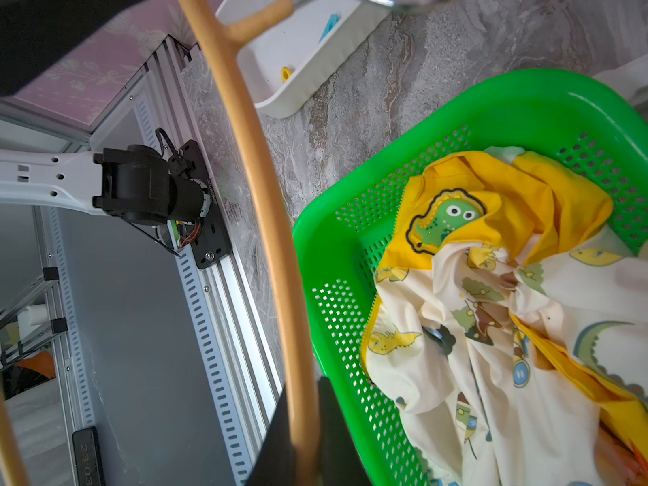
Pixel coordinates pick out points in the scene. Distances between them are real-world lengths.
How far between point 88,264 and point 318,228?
597 millimetres

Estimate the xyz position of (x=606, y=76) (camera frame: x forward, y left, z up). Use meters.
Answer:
(0.229, -0.220, 0.122)

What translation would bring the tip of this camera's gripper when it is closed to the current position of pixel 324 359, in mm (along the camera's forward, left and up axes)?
(153, -6, -49)

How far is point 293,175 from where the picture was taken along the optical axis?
1.245 ft

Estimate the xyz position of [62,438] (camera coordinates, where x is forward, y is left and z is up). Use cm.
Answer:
(58.2, 59.5, -41.5)

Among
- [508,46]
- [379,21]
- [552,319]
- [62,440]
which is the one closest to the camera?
[552,319]

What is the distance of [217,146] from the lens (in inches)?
17.11

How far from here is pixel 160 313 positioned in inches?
18.61

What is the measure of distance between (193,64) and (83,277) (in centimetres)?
49.1

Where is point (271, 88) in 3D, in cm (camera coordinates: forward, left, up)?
(39.4, 7.8, 21.3)

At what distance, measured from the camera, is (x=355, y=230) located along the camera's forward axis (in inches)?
12.52

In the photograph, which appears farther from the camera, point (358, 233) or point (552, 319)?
point (358, 233)

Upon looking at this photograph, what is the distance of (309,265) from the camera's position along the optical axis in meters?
0.279

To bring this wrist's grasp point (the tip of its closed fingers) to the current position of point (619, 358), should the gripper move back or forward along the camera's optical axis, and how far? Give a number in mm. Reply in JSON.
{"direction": "forward", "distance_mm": 67}

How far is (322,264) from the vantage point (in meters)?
0.299

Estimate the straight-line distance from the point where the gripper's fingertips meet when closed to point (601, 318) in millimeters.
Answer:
181

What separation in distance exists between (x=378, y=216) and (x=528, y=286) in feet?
0.486

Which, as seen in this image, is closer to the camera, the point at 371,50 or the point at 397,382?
the point at 397,382

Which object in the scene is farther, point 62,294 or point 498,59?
point 62,294

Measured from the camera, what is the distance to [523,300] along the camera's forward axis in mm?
206

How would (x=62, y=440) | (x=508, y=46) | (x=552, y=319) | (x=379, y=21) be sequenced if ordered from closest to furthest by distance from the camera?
(x=552, y=319), (x=508, y=46), (x=379, y=21), (x=62, y=440)

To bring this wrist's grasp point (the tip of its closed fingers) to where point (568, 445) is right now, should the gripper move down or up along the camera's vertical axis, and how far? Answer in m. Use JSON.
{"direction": "down", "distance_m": 0.067}

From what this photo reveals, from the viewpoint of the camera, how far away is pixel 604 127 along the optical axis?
0.190 metres

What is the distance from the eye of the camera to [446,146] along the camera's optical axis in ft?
0.803

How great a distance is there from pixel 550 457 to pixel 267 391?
1.018 feet

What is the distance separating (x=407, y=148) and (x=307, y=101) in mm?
202

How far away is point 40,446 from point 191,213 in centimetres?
63.3
